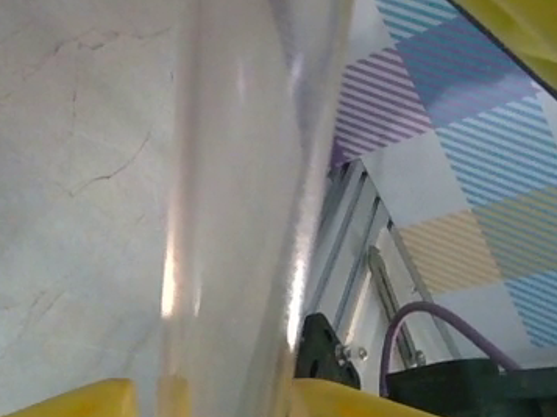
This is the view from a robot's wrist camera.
**Question:** So how far away from us is the surface at (30,380) in this picture? A rough figure will do.
**Answer:** 9 inches

**Question:** Give me the depth of the surface at (415,258). A rough figure will do.
**Answer:** 26 inches

**Question:** is the camera less than 17 inches away from the surface at (91,217)
**Answer:** Yes

